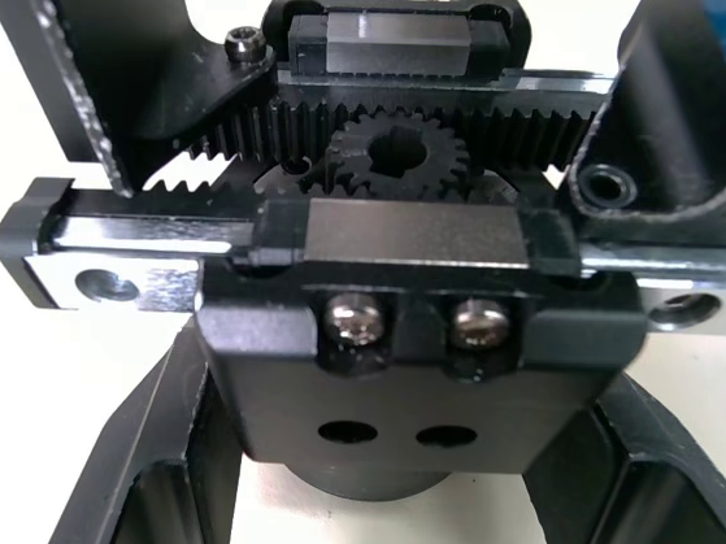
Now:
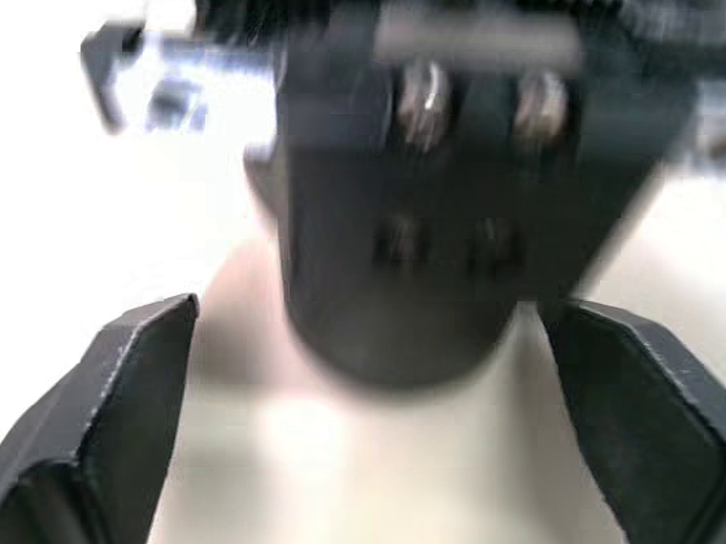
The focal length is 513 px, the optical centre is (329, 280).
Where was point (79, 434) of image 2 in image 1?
on the gripper
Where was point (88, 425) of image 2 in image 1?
on the gripper
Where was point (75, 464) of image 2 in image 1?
on the gripper
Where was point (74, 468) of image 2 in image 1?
on the gripper
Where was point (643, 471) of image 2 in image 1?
on the gripper
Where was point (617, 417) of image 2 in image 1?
on the gripper
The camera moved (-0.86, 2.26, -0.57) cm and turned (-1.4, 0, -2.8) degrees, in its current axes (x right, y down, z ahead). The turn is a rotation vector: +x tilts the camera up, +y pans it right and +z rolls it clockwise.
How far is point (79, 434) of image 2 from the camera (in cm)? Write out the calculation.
Same point in image 1: it moves with the camera, so can't triangulate
Depth by eye ≈ 5.9 cm
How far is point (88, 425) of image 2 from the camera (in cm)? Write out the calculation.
Same point in image 1: it moves with the camera, so can't triangulate
Depth by eye ≈ 6.0 cm
